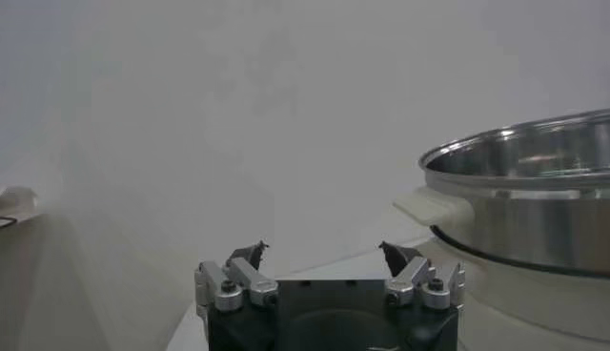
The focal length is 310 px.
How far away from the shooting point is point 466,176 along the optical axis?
265mm

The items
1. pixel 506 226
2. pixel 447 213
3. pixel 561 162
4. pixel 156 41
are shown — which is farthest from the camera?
pixel 156 41

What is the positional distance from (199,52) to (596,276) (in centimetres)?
59.3

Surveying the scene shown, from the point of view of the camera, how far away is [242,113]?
585 mm

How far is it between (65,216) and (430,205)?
63.3cm

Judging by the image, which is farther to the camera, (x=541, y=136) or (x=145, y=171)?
(x=145, y=171)

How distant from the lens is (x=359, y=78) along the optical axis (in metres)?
0.60

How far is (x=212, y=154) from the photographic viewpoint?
590mm

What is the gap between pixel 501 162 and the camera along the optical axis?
0.42 meters

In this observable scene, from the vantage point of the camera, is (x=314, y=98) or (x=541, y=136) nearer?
(x=541, y=136)

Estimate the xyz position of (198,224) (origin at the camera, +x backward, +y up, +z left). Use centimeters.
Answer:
(-61.2, -9.3, 21.1)

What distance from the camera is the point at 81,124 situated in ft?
1.80

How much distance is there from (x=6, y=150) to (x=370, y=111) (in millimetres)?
658

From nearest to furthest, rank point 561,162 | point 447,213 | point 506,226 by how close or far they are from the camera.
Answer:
point 506,226 → point 447,213 → point 561,162

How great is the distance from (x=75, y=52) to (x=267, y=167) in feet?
1.25

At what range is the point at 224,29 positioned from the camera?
0.55 metres

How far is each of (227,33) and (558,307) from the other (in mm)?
582

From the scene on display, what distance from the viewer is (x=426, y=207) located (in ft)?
0.96

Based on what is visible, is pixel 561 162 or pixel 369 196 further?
pixel 369 196

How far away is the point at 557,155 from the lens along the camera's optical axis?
15.85 inches

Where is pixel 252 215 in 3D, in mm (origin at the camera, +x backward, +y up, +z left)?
(-623, -76, 108)

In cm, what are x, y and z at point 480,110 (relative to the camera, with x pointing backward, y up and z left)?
(-64.5, 13.8, -36.1)

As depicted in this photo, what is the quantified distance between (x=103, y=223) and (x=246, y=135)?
31.7 cm
